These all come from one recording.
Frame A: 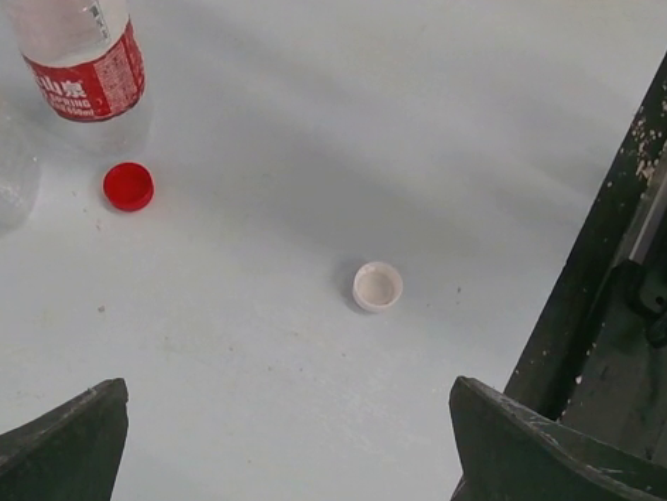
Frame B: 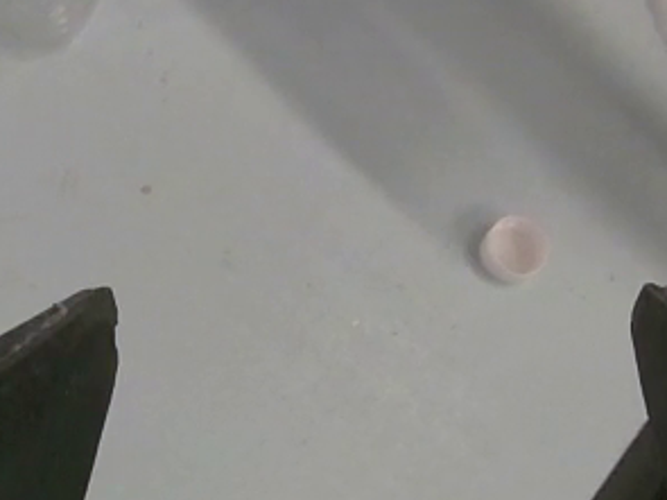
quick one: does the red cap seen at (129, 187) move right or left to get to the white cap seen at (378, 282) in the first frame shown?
right
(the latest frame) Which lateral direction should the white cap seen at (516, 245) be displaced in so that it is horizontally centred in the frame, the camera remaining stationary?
left
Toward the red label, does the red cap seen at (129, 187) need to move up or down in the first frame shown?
up
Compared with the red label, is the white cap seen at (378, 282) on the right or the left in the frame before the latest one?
right
